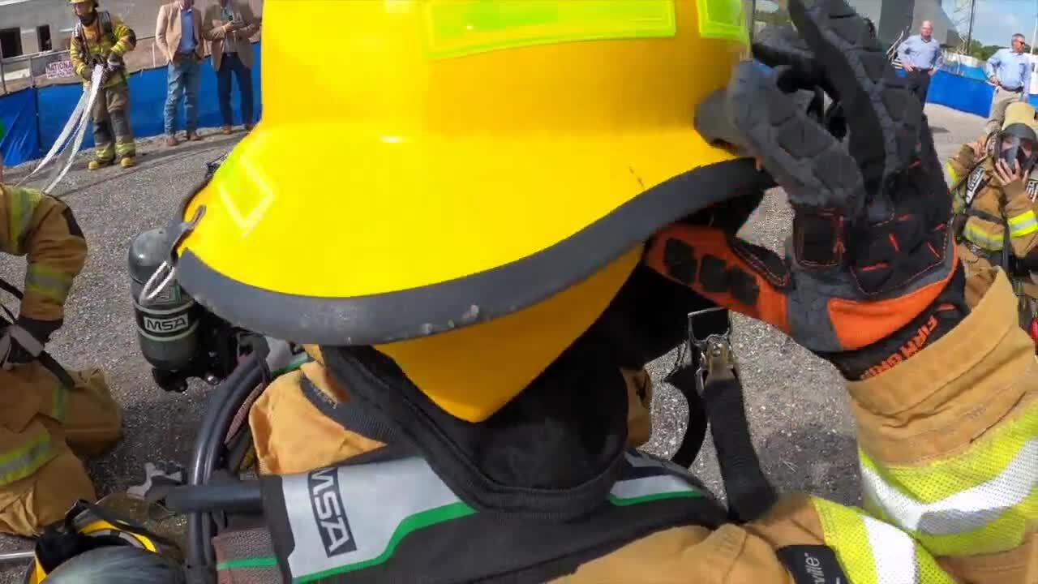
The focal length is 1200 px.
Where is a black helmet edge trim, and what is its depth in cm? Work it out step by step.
Pixel: (471, 287)
Edge pixels: (214, 311), (770, 183)
Apparent span = √((770 - 214)² + (311 - 183)²) = 571 px
Physical span ≈ 32.9 cm
Distance from the camera = focal length · physical span / apparent span = 1200 · 32.9 / 571 = 69.1 cm
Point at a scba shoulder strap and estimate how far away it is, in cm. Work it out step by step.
Pixel: (452, 532)
Edge pixels: (272, 529), (723, 517)
Apparent span = √((723 - 272)² + (529 - 517)²) = 451 px
Physical span ≈ 28.3 cm
Distance from the camera = focal length · physical span / apparent span = 1200 · 28.3 / 451 = 75.3 cm
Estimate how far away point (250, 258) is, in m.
0.724
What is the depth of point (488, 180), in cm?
72.0
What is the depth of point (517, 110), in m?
0.730
